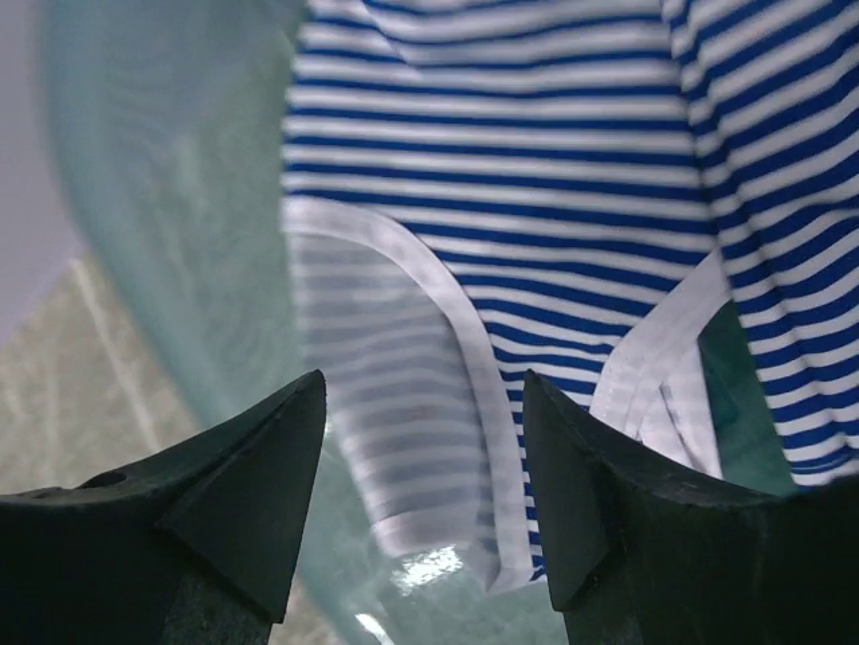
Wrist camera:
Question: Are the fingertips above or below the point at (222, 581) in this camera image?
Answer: Above

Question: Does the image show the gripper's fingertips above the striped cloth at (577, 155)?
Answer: No

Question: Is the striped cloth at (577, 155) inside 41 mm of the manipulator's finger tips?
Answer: No

